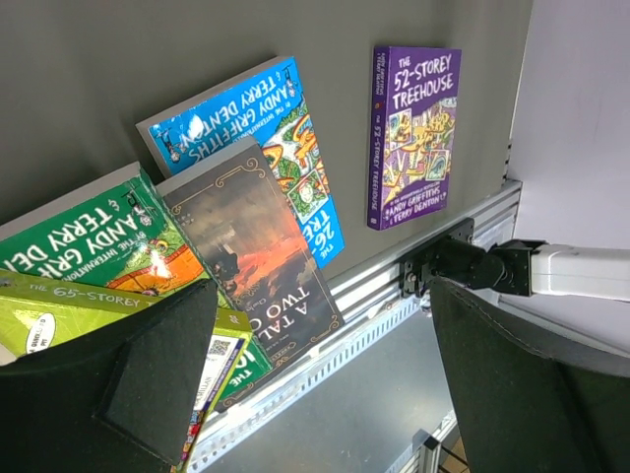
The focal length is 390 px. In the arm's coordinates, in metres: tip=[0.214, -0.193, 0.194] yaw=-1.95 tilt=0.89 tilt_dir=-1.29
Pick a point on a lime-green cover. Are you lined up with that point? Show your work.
Lime-green cover: pixel (46, 312)
Spot straight below the gripper: (170, 210)
Gap right in the picture ≈ -0.079 m
Gap up in the picture ≈ -0.032 m
Picture right, in the arm's axes = (cos(yaw), sin(yaw)) = (cos(-1.95), sin(-1.95)) = (-0.370, -0.929)
Picture up, in the arm's axes = (-sin(yaw), cos(yaw)) = (0.929, -0.370)
Move = gap right × picture right + gap up × picture up = -0.079 × (-0.370, -0.929) + (-0.032) × (0.929, -0.370) = (0.000, 0.085) m
New position = tip + move = (0.214, -0.193) + (0.000, 0.085) = (0.214, -0.108) m
Distance to move = √(0.000² + 0.085²) = 0.085 m
Lined up (within 0.02 m)? 0.085 ≥ 0.02, so no
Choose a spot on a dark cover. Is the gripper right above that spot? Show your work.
Dark cover: pixel (232, 212)
Spot straight below the gripper: (170, 210)
Gap right in the picture ≈ 0.041 m
Gap up in the picture ≈ -0.007 m
Picture right, in the arm's axes = (cos(yaw), sin(yaw)) = (cos(-1.95), sin(-1.95)) = (-0.370, -0.929)
Picture up, in the arm's axes = (-sin(yaw), cos(yaw)) = (0.929, -0.370)
Move = gap right × picture right + gap up × picture up = 0.041 × (-0.370, -0.929) + (-0.007) × (0.929, -0.370) = (-0.022, -0.035) m
New position = tip + move = (0.214, -0.193) + (-0.022, -0.035) = (0.192, -0.228) m
Distance to move = √((-0.022)² + (-0.035)²) = 0.041 m
Lined up (within 0.02 m)? 0.041 ≥ 0.02, so no
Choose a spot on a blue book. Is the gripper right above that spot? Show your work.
Blue book: pixel (261, 103)
Spot straight below the gripper: (170, 210)
Gap right in the picture ≈ 0.086 m
Gap up in the picture ≈ 0.061 m
Picture right, in the arm's axes = (cos(yaw), sin(yaw)) = (cos(-1.95), sin(-1.95)) = (-0.370, -0.929)
Picture up, in the arm's axes = (-sin(yaw), cos(yaw)) = (0.929, -0.370)
Move = gap right × picture right + gap up × picture up = 0.086 × (-0.370, -0.929) + 0.061 × (0.929, -0.370) = (0.025, -0.102) m
New position = tip + move = (0.214, -0.193) + (0.025, -0.102) = (0.239, -0.295) m
Distance to move = √(0.025² + (-0.102)²) = 0.105 m
Lined up (within 0.02 m)? 0.105 ≥ 0.02, so no
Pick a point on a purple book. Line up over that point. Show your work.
Purple book: pixel (416, 79)
Spot straight below the gripper: (170, 210)
Gap right in the picture ≈ 0.293 m
Gap up in the picture ≈ 0.079 m
Picture right, in the arm's axes = (cos(yaw), sin(yaw)) = (cos(-1.95), sin(-1.95)) = (-0.370, -0.929)
Picture up, in the arm's axes = (-sin(yaw), cos(yaw)) = (0.929, -0.370)
Move = gap right × picture right + gap up × picture up = 0.293 × (-0.370, -0.929) + 0.079 × (0.929, -0.370) = (-0.035, -0.301) m
New position = tip + move = (0.214, -0.193) + (-0.035, -0.301) = (0.179, -0.494) m
Distance to move = √((-0.035)² + (-0.301)²) = 0.303 m
Already lined up (within 0.02 m)? 0.303 ≥ 0.02, so no
